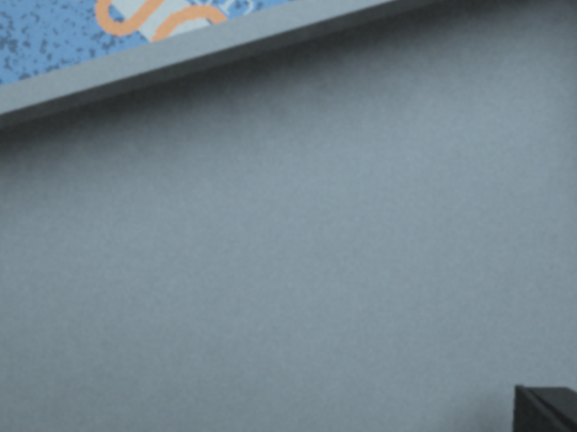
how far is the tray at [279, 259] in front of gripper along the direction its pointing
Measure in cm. 1.3cm
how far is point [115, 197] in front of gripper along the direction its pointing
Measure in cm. 1.3cm
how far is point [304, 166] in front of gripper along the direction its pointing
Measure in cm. 1.3cm
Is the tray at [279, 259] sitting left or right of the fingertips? right
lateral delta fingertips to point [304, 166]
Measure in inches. right: 0.8in
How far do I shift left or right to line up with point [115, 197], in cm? left: 1.5cm
